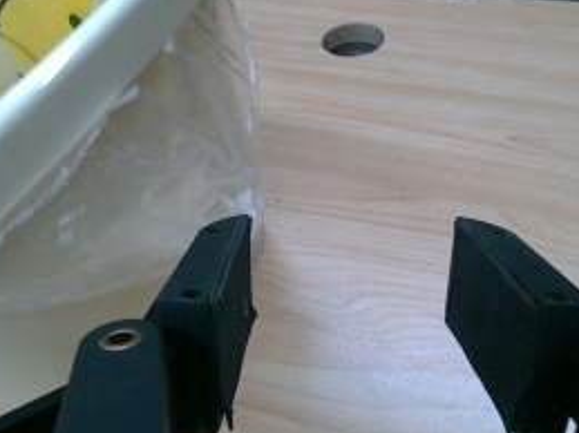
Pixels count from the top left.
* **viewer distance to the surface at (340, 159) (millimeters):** 302
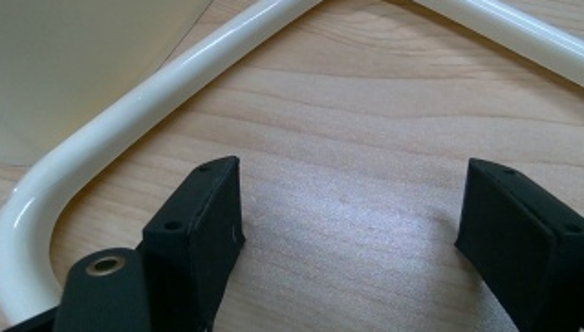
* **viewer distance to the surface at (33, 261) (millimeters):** 103
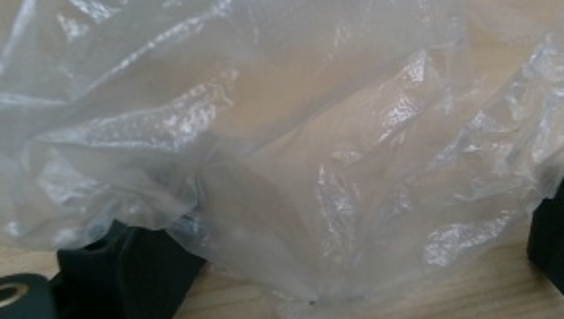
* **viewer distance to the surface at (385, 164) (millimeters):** 81
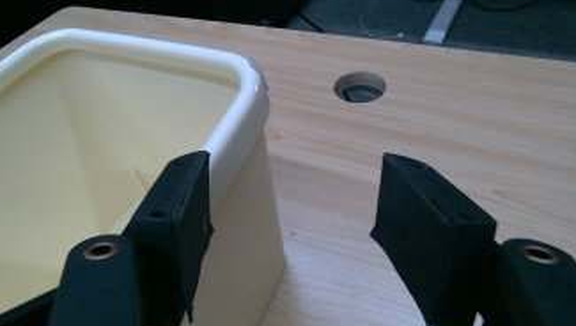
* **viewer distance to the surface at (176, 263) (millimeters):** 72
